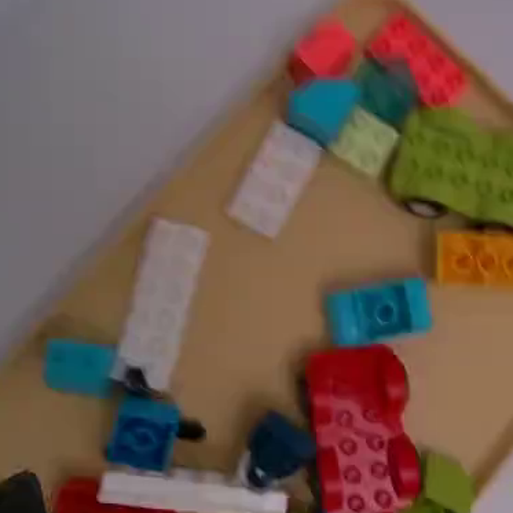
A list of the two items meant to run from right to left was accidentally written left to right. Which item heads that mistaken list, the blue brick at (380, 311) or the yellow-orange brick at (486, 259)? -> the blue brick
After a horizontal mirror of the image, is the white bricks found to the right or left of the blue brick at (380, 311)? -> right
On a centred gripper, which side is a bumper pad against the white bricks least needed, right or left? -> right
